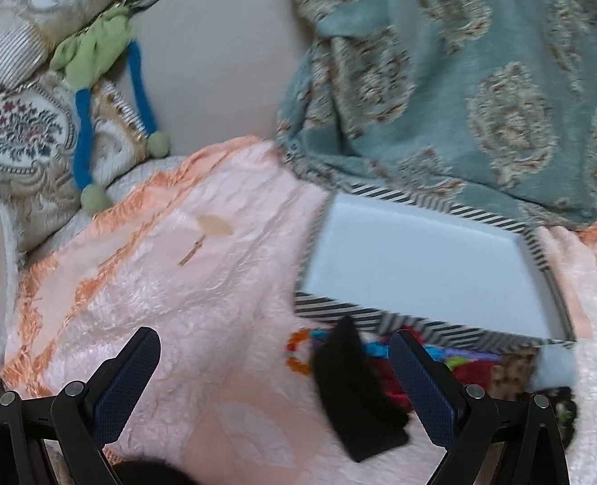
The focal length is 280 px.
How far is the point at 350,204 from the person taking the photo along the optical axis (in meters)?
0.412

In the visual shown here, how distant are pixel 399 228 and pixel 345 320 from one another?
0.715 feet

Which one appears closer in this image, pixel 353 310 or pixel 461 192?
pixel 353 310

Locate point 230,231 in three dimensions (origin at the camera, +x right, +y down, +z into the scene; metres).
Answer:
(-0.093, -0.016, 0.372)

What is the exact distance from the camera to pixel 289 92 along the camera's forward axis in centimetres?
47.1

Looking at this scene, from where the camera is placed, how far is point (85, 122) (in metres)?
0.444

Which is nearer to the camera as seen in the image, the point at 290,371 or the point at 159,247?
the point at 290,371

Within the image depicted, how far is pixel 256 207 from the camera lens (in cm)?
41.1

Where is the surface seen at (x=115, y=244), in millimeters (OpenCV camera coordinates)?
(-274, 0, 351)

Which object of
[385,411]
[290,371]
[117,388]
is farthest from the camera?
[290,371]

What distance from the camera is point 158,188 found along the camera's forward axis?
432 mm

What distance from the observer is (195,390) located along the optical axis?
0.628 ft

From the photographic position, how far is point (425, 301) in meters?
0.270

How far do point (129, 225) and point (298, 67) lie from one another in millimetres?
416

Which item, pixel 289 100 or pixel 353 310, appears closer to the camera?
pixel 353 310

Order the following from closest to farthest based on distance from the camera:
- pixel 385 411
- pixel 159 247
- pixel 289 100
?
pixel 385 411, pixel 159 247, pixel 289 100

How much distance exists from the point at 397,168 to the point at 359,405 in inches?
16.48

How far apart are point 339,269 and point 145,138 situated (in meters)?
0.632

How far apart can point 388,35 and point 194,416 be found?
0.647 meters

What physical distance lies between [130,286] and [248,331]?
0.165 metres

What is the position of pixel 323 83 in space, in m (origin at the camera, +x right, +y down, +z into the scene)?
(0.050, -0.287, 0.442)

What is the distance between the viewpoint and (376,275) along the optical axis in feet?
0.984

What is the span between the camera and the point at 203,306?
0.782 feet
